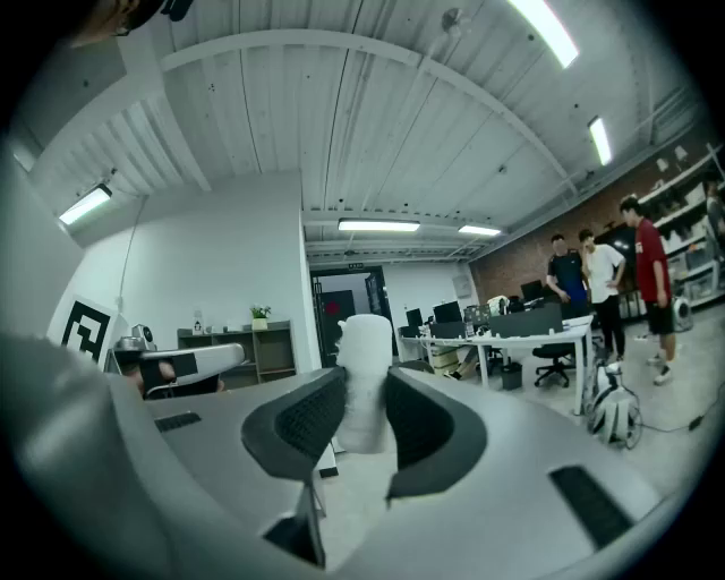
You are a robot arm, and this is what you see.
| pixel column 375, row 326 camera depth | 0.1m |
| camera-to-pixel column 433, row 155 distance | 1.6m |
| measured depth of pixel column 411, row 343 | 3.9m |
